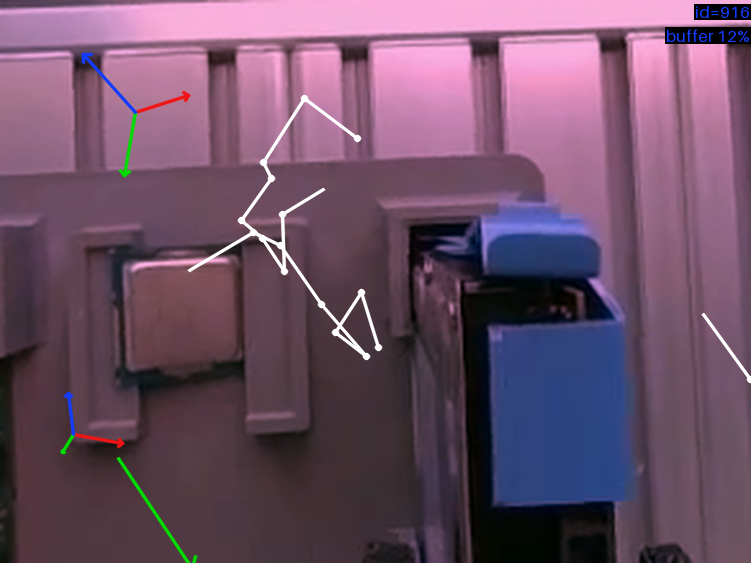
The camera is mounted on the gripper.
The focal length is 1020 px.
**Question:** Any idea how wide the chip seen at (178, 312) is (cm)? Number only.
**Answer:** 3.2

